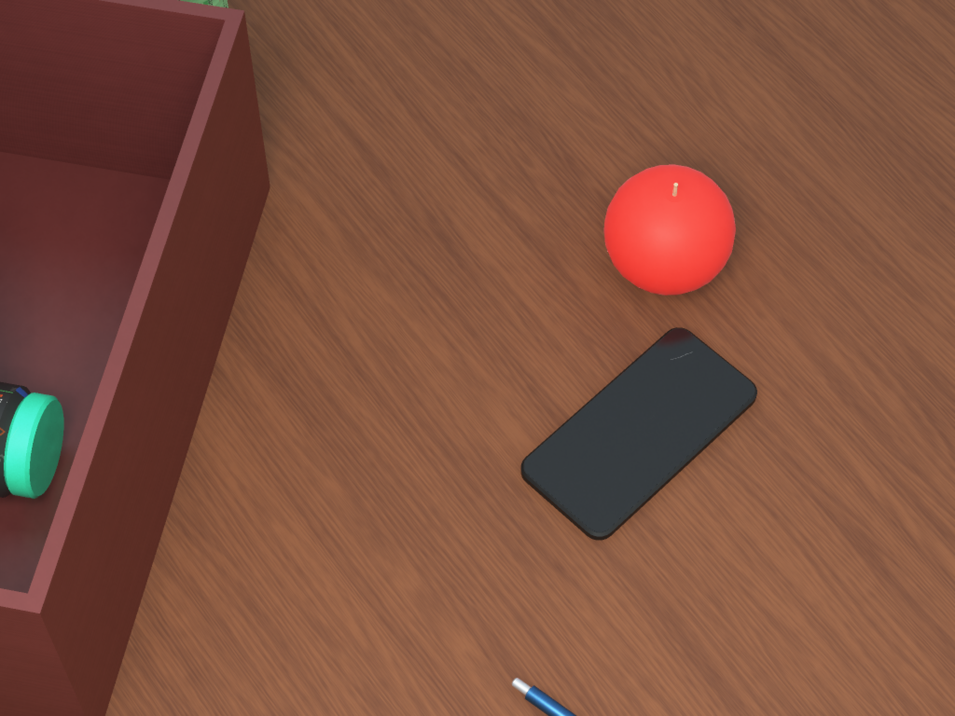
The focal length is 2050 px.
<question>Along the viewing direction, how far away is the jar at (28, 440)?</question>
<answer>3.8 feet</answer>
<question>How far away from the viewer does the phone at (638, 433) sit?</question>
<answer>4.0 feet</answer>
<question>Estimate depth: the surface at (22, 39).</question>
<answer>4.0 feet</answer>
<question>For this image, determine the depth of the surface at (103, 437).</question>
<answer>3.4 feet</answer>
<question>The plug at (541, 699) — depth?</question>
<answer>3.7 feet</answer>
